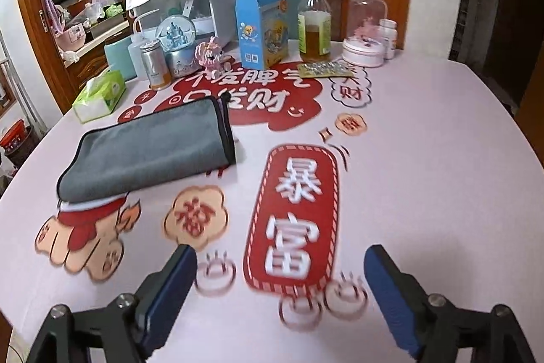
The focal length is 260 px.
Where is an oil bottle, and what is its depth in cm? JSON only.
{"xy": [313, 23], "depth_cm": 48.3}
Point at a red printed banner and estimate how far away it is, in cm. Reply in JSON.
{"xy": [296, 216], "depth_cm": 29.0}
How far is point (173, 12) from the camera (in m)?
0.549
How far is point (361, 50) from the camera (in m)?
0.520
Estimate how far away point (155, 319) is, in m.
0.067
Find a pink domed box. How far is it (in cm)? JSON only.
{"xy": [365, 31], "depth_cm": 50.9}
